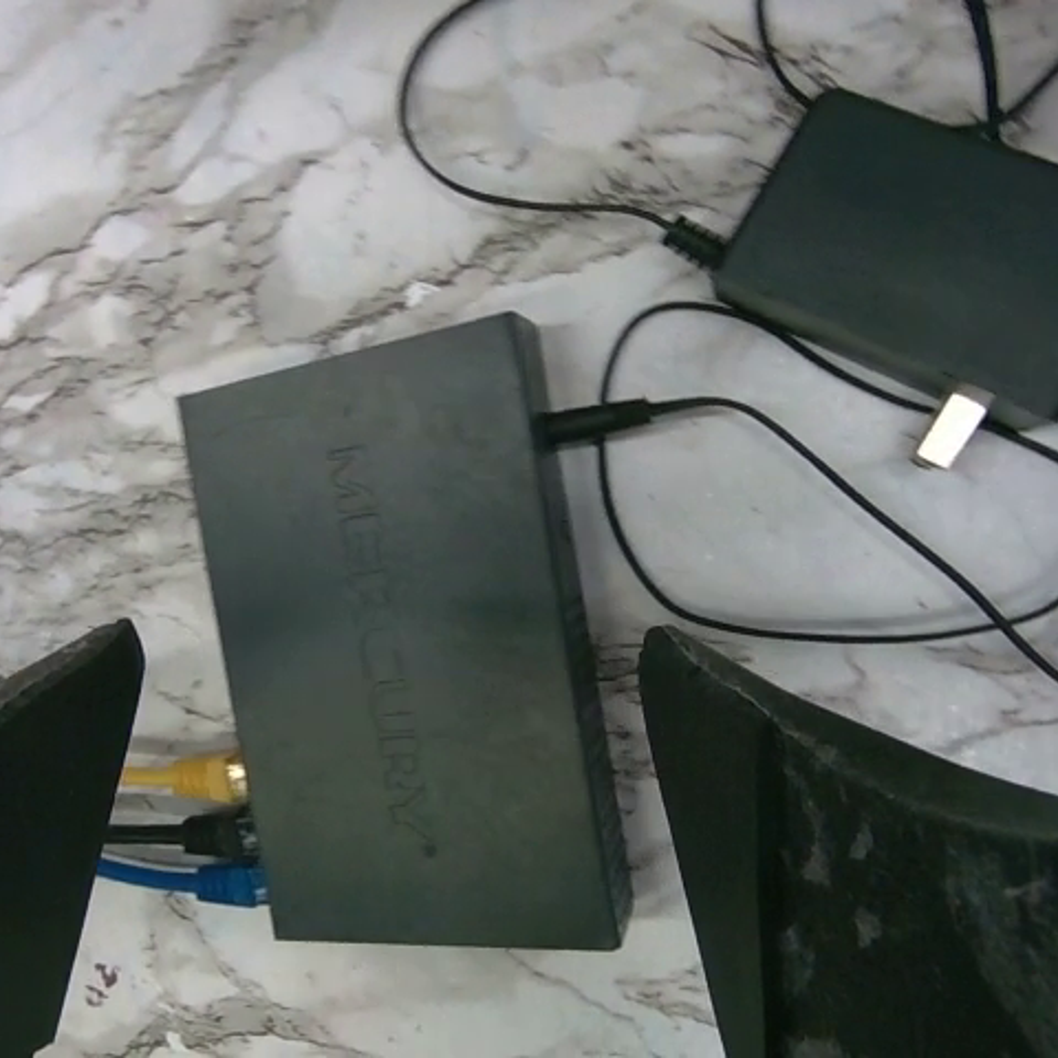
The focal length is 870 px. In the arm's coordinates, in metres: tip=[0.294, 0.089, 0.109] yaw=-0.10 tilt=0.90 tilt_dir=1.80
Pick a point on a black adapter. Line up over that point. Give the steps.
Black adapter: at (951, 258)
Going straight down, the gripper lands at: (505, 603)
Offset right in the picture ≈ 0.094 m
Offset up in the picture ≈ 0.072 m
Picture right, in the arm's axes = (cos(yaw), sin(yaw)) = (cos(-0.10), sin(-0.10)) = (0.995, -0.100)
Picture up, in the arm's axes = (-sin(yaw), cos(yaw)) = (0.100, 0.995)
Move = offset right × picture right + offset up × picture up = 0.094 × (0.995, -0.100) + 0.072 × (0.100, 0.995) = (0.101, 0.062) m
Goal = tip + move = (0.294, 0.089) + (0.101, 0.062) = (0.395, 0.151) m
Distance to move = √(0.101² + 0.062²) = 0.119 m
Lined up before moving (within 0.02 m)? 0.119 ≥ 0.02, so no
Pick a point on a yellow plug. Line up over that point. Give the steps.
Yellow plug: at (217, 776)
Going straight down, the gripper lands at: (505, 603)
Offset right in the picture ≈ -0.093 m
Offset up in the picture ≈ -0.056 m
Picture right, in the arm's axes = (cos(yaw), sin(yaw)) = (cos(-0.10), sin(-0.10)) = (0.995, -0.100)
Picture up, in the arm's axes = (-sin(yaw), cos(yaw)) = (0.100, 0.995)
Move = offset right × picture right + offset up × picture up = -0.093 × (0.995, -0.100) + (-0.056) × (0.100, 0.995) = (-0.098, -0.046) m
Goal = tip + move = (0.294, 0.089) + (-0.098, -0.046) = (0.196, 0.043) m
Distance to move = √((-0.098)² + (-0.046)²) = 0.108 m
Lined up before moving (within 0.02 m)? 0.108 ≥ 0.02, so no
